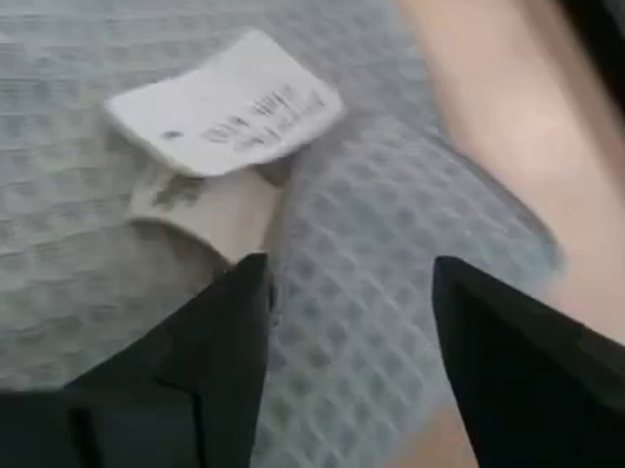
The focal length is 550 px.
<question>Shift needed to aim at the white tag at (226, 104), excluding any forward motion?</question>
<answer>1.1 inches left and 1.1 inches up should do it.</answer>
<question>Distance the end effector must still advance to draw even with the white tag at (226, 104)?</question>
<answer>Around 1.7 inches to go.</answer>
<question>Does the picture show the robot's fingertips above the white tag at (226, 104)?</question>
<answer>No.</answer>
